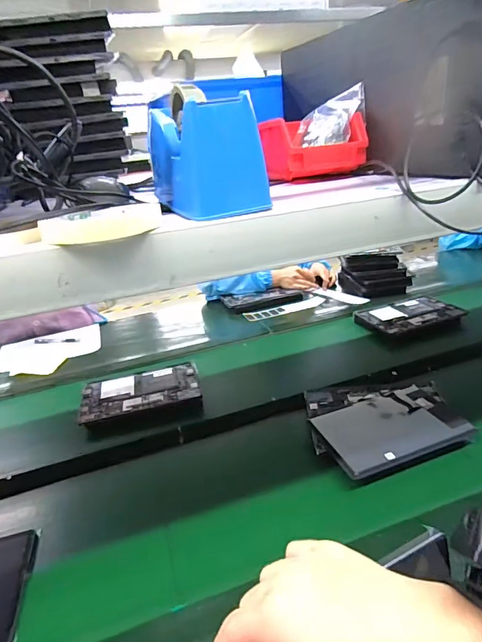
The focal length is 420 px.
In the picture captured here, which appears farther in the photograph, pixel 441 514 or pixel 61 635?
pixel 441 514

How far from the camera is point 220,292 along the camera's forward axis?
1.451m

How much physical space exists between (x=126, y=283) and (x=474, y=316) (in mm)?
1454

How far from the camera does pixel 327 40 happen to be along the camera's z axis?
564 millimetres

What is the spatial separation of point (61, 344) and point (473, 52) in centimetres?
120.0

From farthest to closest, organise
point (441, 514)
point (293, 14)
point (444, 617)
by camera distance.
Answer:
point (293, 14) > point (441, 514) > point (444, 617)

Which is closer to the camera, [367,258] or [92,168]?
[92,168]

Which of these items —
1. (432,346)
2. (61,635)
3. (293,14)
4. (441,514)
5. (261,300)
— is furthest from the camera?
(261,300)

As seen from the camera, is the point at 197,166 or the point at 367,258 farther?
the point at 367,258

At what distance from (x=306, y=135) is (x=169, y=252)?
1.218ft

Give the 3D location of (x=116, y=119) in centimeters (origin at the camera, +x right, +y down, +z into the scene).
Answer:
(-19.5, -31.5, 65.0)

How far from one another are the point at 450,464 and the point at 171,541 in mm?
481

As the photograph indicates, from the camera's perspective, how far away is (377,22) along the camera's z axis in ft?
1.573

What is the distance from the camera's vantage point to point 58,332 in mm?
1352

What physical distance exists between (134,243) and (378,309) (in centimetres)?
98.4

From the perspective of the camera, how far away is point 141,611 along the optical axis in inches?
20.28

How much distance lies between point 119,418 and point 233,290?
0.691 m

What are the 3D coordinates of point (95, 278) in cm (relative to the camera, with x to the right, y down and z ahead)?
(-11.5, -3.3, 32.8)

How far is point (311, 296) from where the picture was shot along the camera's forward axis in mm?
1419

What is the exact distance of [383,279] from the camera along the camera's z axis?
4.443ft

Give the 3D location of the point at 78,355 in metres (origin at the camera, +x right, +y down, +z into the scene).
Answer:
(-0.464, 0.099, 1.191)

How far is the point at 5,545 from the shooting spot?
0.615m

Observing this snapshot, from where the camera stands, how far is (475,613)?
221mm
